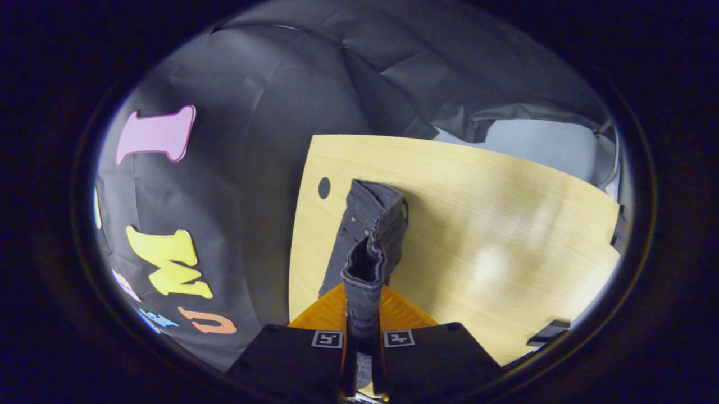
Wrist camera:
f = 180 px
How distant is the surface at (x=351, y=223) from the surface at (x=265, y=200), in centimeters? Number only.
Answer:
29.6
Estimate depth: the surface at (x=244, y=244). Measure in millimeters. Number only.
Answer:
455
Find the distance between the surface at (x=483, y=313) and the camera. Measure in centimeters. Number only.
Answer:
15.8
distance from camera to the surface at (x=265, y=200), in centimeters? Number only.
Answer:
47.9
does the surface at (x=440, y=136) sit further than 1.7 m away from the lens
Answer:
no
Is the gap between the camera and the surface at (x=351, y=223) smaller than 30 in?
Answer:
yes
